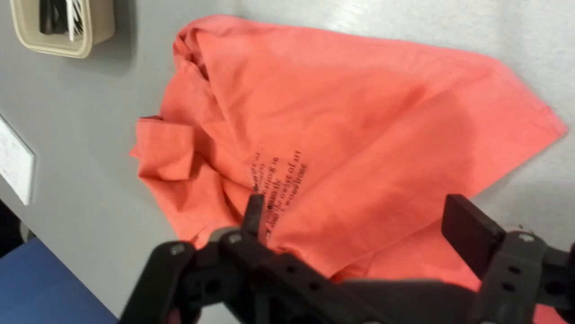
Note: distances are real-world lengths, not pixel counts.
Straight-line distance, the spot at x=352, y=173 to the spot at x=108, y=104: 355 mm.
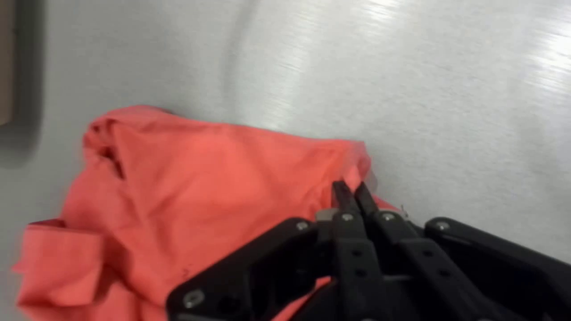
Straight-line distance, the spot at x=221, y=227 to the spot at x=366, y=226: 132 mm.
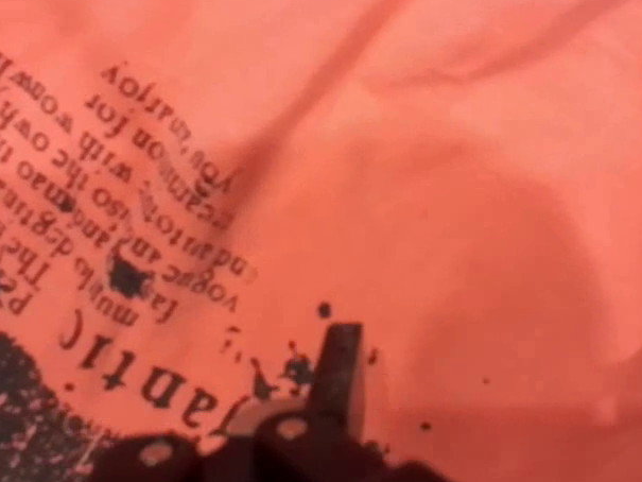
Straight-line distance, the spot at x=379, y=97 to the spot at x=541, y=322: 67 mm.
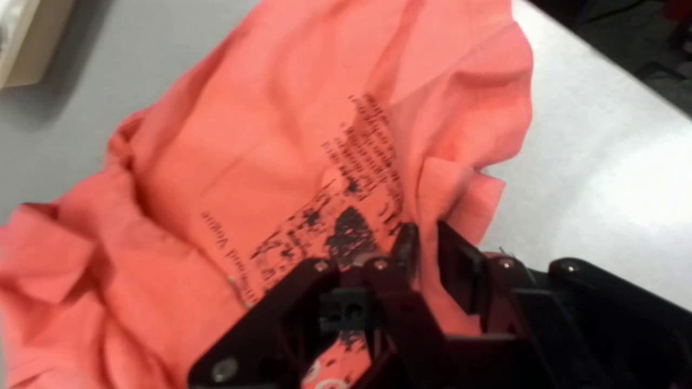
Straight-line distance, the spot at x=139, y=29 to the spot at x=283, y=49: 162 mm.
